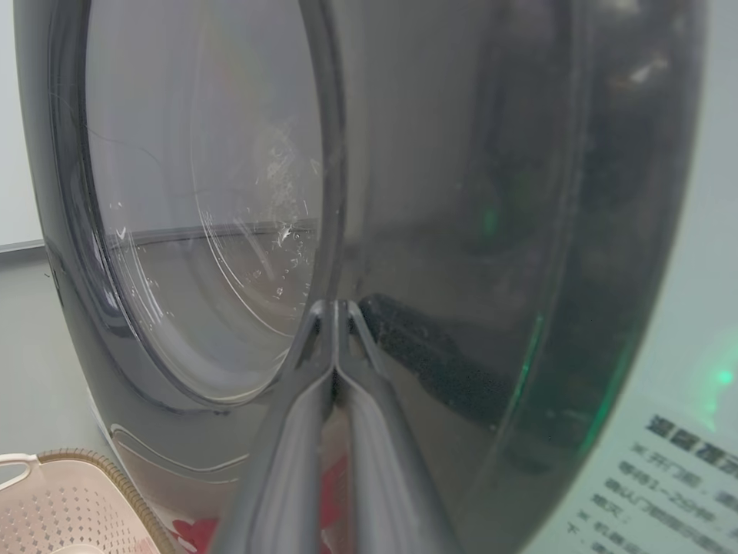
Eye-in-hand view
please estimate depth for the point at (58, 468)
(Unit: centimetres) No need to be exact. 32 centimetres
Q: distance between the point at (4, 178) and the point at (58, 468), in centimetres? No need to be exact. 78 centimetres
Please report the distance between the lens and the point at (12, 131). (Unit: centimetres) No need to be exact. 74 centimetres
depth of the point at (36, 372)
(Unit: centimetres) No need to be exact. 59 centimetres
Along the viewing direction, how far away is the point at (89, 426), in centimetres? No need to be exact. 52 centimetres
